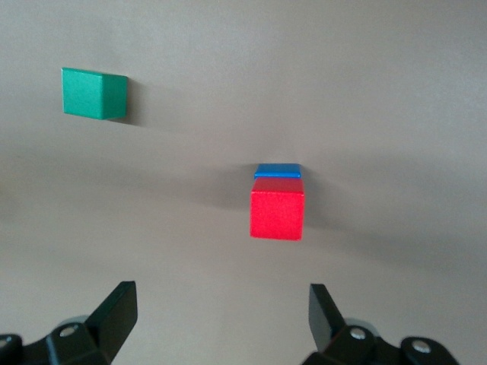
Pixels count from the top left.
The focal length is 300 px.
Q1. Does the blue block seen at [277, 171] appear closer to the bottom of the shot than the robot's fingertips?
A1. no

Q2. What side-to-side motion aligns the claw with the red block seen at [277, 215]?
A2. right by 4.2 cm

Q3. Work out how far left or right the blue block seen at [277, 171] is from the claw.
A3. right by 4.7 cm

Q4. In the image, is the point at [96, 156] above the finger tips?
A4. yes

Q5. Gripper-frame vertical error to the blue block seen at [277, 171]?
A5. up by 5.4 cm

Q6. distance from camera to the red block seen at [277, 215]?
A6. about 27.6 cm

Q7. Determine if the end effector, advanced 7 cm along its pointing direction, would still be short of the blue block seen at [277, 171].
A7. yes

